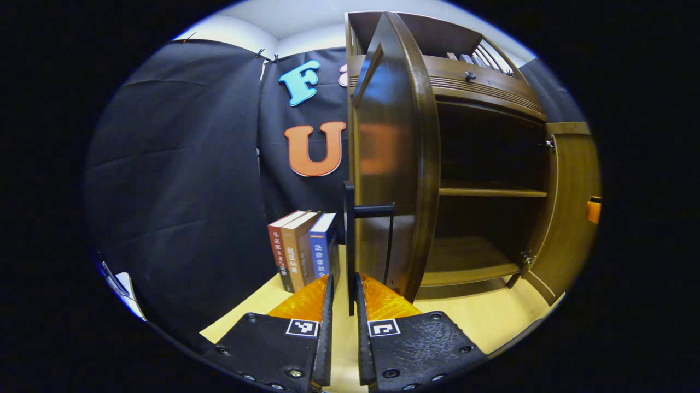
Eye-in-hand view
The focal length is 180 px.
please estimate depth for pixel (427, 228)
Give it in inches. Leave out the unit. 5.0
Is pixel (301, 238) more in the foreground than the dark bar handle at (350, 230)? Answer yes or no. No.
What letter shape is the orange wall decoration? a U
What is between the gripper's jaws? the edge of a cabinet door
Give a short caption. Robot gripper at an open wooden cabinet
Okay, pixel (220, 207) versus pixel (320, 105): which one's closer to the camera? pixel (220, 207)
